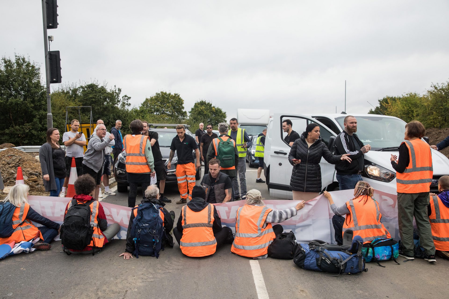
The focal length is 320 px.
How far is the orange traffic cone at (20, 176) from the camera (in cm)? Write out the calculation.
Opposite edges: (18, 166), (19, 184)
True span ≈ 33.0 cm
Apparent span = √((19 − 18)² + (184 − 166)²) = 18 px
Distance = focal length × true span ÷ apparent span = 320 × 33.0 ÷ 18 = 586.7 cm
